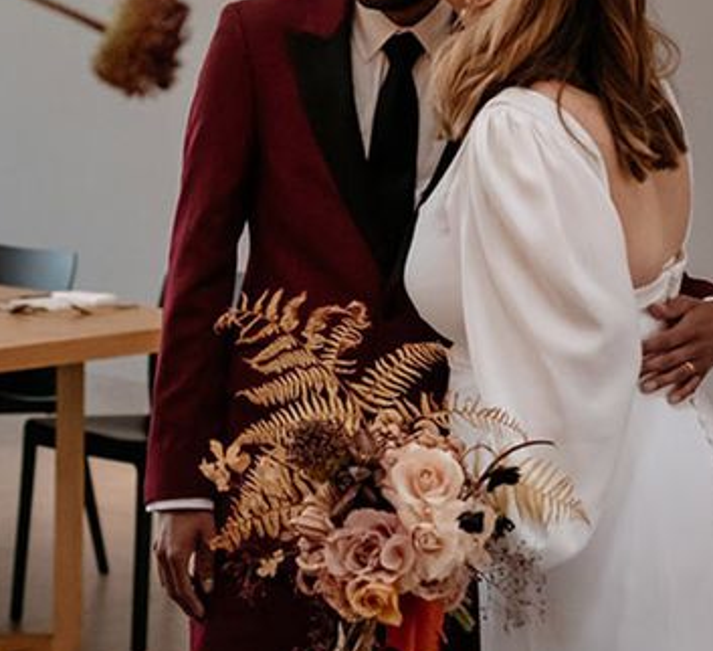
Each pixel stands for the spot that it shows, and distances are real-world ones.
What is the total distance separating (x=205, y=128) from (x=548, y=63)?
26.2 inches

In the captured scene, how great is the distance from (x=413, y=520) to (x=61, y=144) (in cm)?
810

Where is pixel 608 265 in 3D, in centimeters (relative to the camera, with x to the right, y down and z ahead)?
(34, -8, 346)

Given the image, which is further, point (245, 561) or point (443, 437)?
point (245, 561)

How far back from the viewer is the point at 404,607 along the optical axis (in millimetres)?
3237

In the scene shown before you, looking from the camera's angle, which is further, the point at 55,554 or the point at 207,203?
the point at 55,554

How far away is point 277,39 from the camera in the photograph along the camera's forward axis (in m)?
3.96

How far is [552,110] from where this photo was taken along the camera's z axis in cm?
346

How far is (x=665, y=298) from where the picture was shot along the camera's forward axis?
371 centimetres

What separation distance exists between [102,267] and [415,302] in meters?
7.34

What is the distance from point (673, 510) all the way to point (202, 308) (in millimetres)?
815

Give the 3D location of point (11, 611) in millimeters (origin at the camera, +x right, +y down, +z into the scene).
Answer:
(-974, 806, 7149)

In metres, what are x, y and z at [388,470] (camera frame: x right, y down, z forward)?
(0.04, 0.18, 3.19)

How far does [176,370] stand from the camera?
394cm

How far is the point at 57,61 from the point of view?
36.3 ft

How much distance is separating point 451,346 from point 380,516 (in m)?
0.71

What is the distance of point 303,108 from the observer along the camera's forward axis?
12.9 ft

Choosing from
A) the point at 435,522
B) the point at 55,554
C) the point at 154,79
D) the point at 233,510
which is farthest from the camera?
the point at 55,554

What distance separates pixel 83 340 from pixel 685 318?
306 centimetres

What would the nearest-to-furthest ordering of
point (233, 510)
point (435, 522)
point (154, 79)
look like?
point (154, 79) → point (435, 522) → point (233, 510)

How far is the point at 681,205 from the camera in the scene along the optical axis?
3682 mm

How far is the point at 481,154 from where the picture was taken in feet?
11.4

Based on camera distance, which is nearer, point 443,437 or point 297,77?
point 443,437
